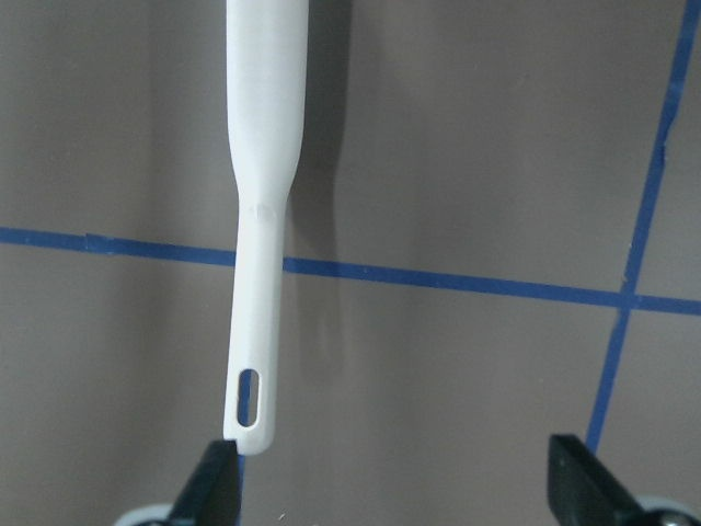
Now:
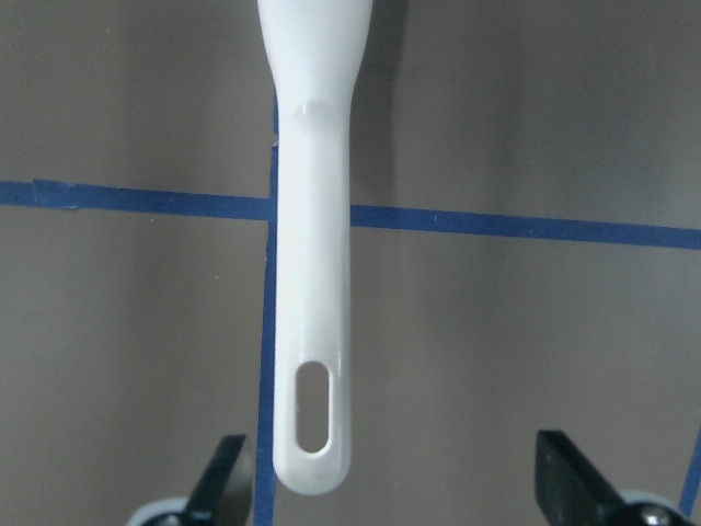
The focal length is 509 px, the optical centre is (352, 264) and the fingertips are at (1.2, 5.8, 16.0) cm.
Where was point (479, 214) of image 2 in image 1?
[399, 269]
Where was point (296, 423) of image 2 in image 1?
[237, 408]
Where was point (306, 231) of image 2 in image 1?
[250, 286]
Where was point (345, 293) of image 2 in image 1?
[273, 326]
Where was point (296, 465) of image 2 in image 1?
[236, 435]
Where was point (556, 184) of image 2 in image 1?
[457, 250]
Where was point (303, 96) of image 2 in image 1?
[254, 199]
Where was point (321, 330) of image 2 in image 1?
[256, 349]
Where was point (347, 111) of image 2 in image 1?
[282, 209]
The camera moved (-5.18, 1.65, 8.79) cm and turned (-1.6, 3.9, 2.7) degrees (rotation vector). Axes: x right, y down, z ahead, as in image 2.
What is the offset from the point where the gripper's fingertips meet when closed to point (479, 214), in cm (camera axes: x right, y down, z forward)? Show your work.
Match in image 1: (399, 269)
Lens distortion: small
Without the rotation = (399, 269) rotated by (1.6, -3.9, -2.7) degrees = (364, 253)
Shift in x = 364 - 479 = -115 px
Pixels from centre = 364 - 352 = 12 px
Depth = (focal length * move right - pixels from centre * move ahead) / shift = (509 * (-5.18) - 12 * 8.79) / (-115) = (-2636.62 - 105.48) / (-115) = -2742.1 / (-115) = 23.8 cm
Right of the camera = (x - centre x) * depth / focal length = (479 - 352) * 23.8 / 509 = 5.9 cm
Down from the camera = (y - centre y) * depth / focal length = (214 - 264) * 23.8 / 509 = -2.3 cm
Offset = (right, down, depth) - fingertips = (5.9, -2.3, 23.8) - (1.2, 5.8, 16.0) = (4.7, -8.1, 7.8) cm
Between the fingers? no
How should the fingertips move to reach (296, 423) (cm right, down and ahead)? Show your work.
Match in image 1: (237, 408)
Lens distortion: small
Without the rotation = (237, 408) rotated by (1.6, -3.9, -2.7) degrees = (208, 401)
Shift in x = 208 - 296 = -88 px
Pixels from centre = 208 - 352 = -144 px
Depth = (focal length * move right - pixels from centre * move ahead) / shift = (509 * (-5.18) - (-144) * 8.79) / (-88) = (-2636.62 - (-1265.76)) / (-88) = -1370.86 / (-88) = 15.6 cm
Right of the camera = (x - centre x) * depth / focal length = (296 - 352) * 15.6 / 509 = -1.7 cm
Down from the camera = (y - centre y) * depth / focal length = (423 - 264) * 15.6 / 509 = 4.9 cm
Offset = (right, down, depth) - fingertips = (-1.7, 4.9, 15.6) - (1.2, 5.8, 16.0) = (-2.9, -0.9, -0.4) cm
Between the fingers? maybe
